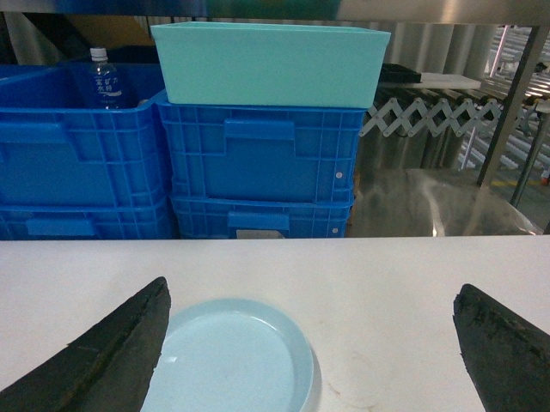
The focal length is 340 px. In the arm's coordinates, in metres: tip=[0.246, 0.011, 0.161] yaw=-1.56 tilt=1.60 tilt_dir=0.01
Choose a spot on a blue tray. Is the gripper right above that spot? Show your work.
Blue tray: pixel (233, 355)
Spot straight below the gripper: below the image
Error right in the image ≈ -0.059 m
Error up in the image ≈ 0.174 m
Image right, in the arm's axes = (cos(yaw), sin(yaw)) = (cos(-1.56), sin(-1.56)) = (0.011, -1.000)
Image up, in the arm's axes = (-sin(yaw), cos(yaw)) = (1.000, 0.011)
Move = error right * image right + error up * image up = -0.059 * (0.011, -1.000) + 0.174 * (1.000, 0.011) = (0.173, 0.061) m
New position = tip + move = (0.246, 0.011) + (0.173, 0.061) = (0.419, 0.072) m
Distance to move = sqrt(0.173^2 + 0.061^2) = 0.183 m
Lined up (within 0.02 m)? 0.183 >= 0.02, so no
